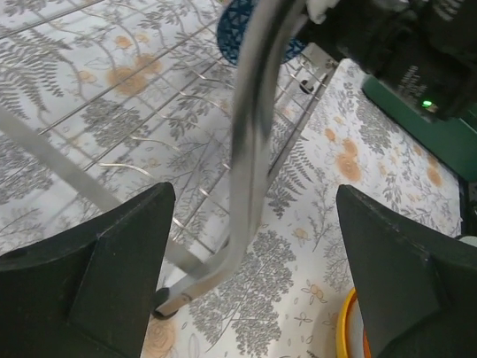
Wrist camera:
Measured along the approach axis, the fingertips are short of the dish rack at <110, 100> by 18 cm.
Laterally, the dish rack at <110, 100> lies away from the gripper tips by 15 cm left.
